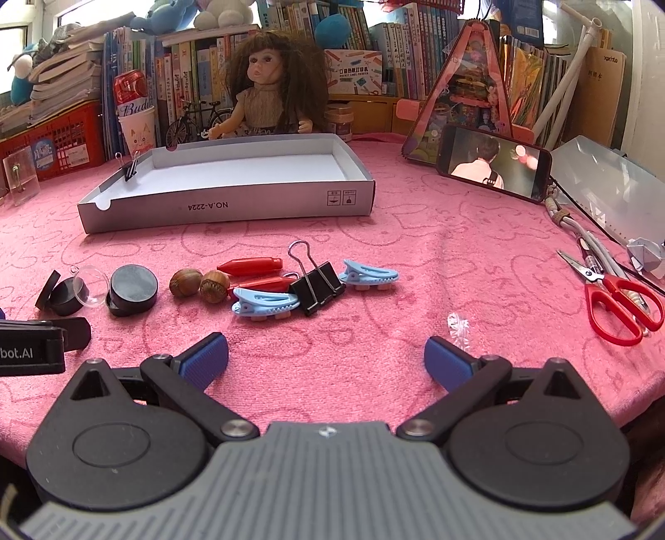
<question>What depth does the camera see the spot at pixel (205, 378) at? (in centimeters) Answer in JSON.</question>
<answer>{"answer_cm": 10.7}</answer>
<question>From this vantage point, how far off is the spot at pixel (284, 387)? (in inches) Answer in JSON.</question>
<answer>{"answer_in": 5.5}</answer>
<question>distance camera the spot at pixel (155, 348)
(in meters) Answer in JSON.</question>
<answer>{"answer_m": 0.151}</answer>
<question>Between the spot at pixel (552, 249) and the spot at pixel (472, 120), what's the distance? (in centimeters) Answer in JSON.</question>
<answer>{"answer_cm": 24.7}</answer>
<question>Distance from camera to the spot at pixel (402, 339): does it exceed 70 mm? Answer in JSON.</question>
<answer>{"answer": true}</answer>
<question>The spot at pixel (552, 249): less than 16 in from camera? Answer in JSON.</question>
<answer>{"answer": true}</answer>
